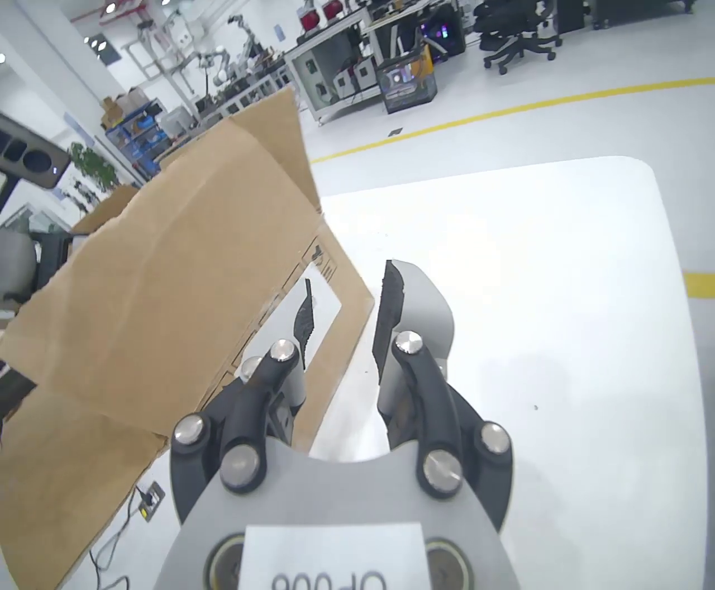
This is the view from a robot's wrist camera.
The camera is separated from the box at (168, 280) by 187 mm.
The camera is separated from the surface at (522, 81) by 2015 mm.
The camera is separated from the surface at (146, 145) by 5113 mm.
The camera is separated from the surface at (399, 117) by 2560 mm.
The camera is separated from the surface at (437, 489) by 56 mm.
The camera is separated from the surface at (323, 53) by 3069 mm.
